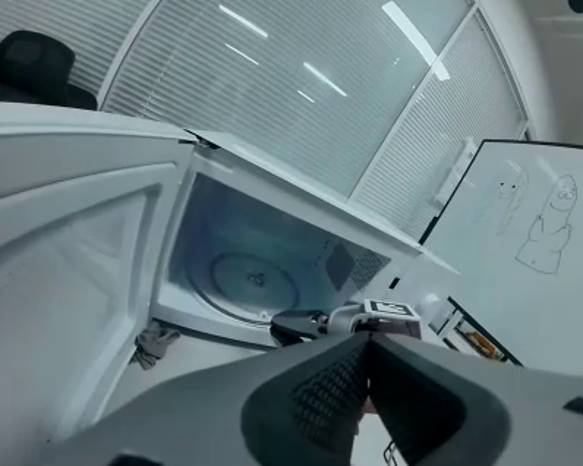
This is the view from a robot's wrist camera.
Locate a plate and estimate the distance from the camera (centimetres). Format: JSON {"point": [249, 277], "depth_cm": 44}
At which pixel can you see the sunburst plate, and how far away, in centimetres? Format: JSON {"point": null, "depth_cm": null}
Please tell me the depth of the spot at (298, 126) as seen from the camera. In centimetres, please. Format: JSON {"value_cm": 86}
